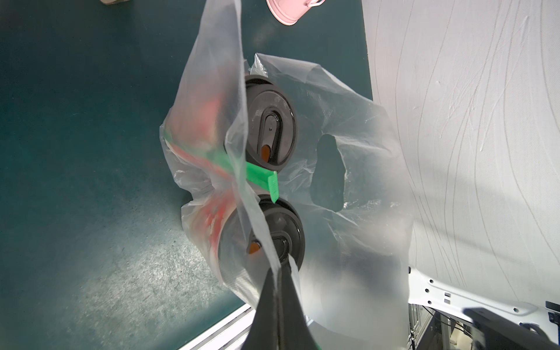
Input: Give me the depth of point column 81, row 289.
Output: 9.0 in.
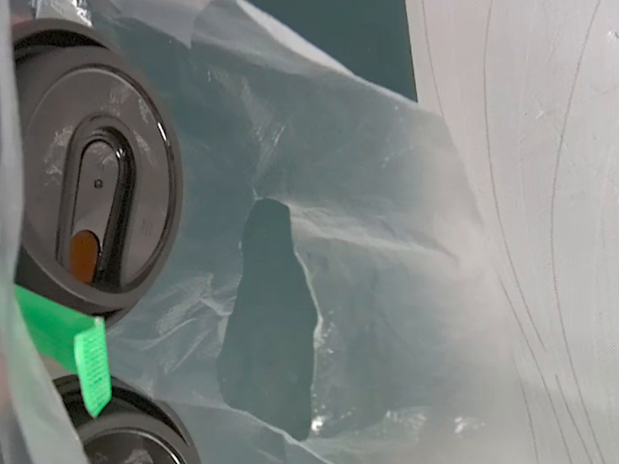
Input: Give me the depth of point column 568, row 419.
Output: 27.3 in.
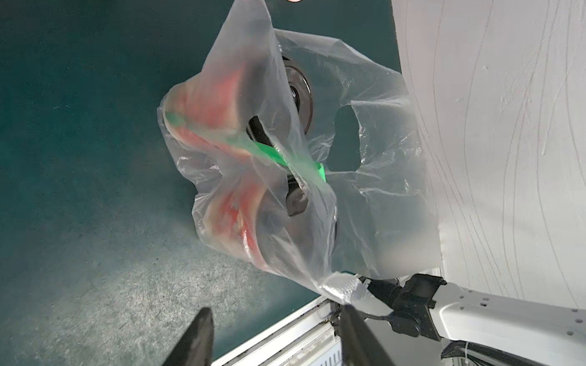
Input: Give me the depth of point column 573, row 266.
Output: 22.5 in.
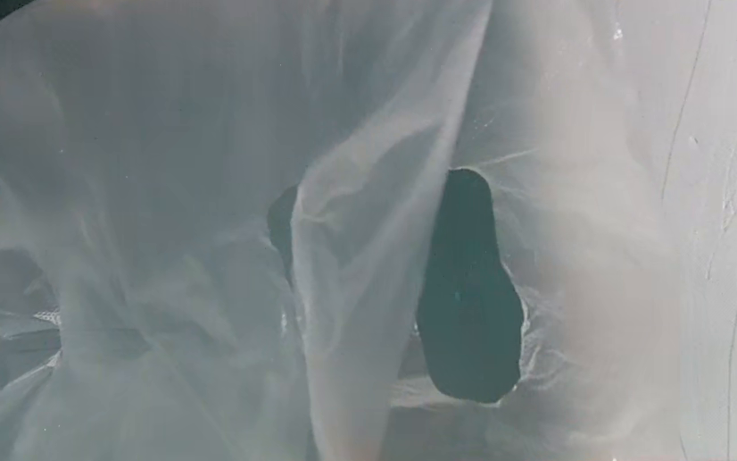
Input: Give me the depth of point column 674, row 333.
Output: 26.5 in.
